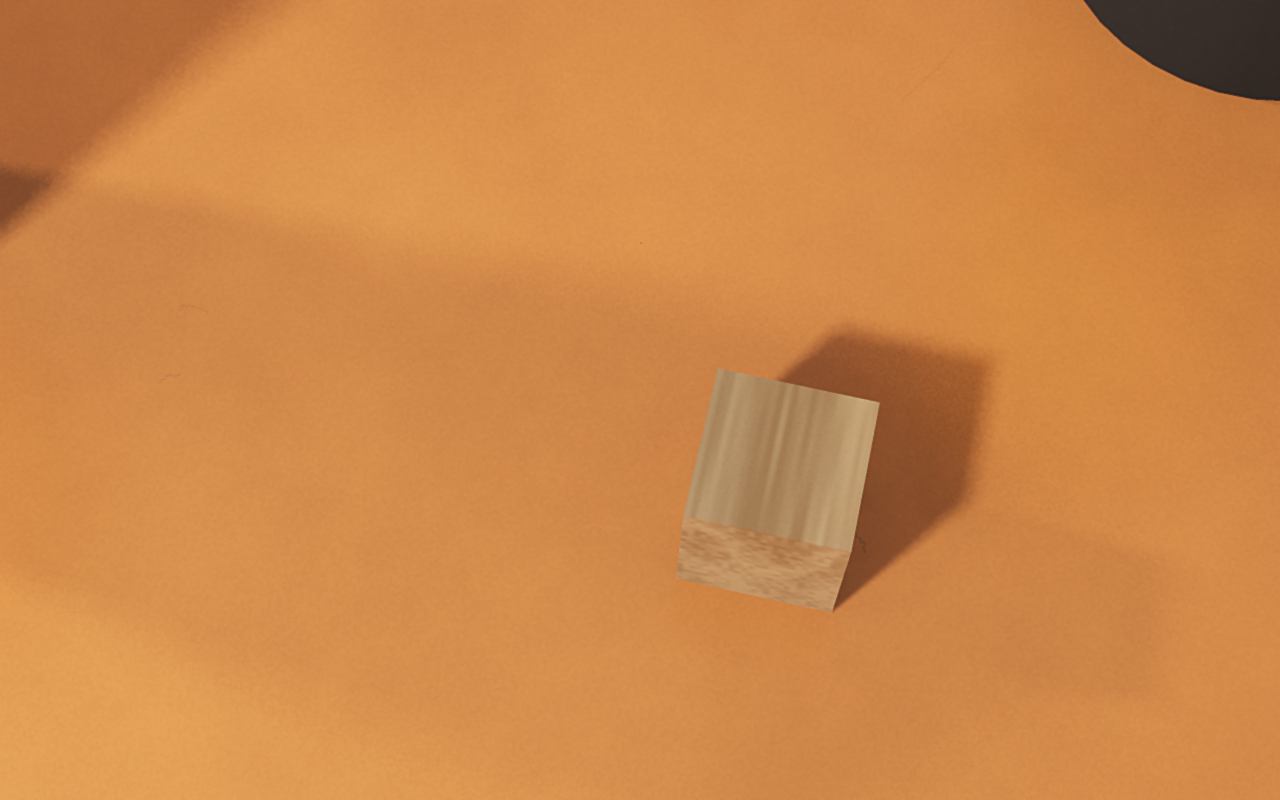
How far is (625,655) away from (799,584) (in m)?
0.03

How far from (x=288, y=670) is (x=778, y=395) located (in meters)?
0.09

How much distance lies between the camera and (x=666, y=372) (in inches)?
13.34

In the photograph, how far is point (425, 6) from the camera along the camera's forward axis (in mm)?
373

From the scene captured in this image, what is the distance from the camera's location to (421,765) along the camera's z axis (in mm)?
307

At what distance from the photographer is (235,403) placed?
0.33m

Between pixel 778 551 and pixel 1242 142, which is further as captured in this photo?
pixel 1242 142

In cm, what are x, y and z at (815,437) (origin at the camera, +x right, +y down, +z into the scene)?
(2.7, 0.6, 30.5)

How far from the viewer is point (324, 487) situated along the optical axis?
0.33 m

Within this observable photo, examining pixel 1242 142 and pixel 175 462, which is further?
pixel 1242 142

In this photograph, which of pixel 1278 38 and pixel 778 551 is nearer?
pixel 778 551

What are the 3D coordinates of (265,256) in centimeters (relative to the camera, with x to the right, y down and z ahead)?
(-6.6, -2.5, 34.7)

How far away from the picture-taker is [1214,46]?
359mm

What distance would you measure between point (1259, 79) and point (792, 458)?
0.13m

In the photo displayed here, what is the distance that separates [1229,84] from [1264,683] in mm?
115

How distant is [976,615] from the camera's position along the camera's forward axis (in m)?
0.32

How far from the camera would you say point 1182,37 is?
14.21 inches
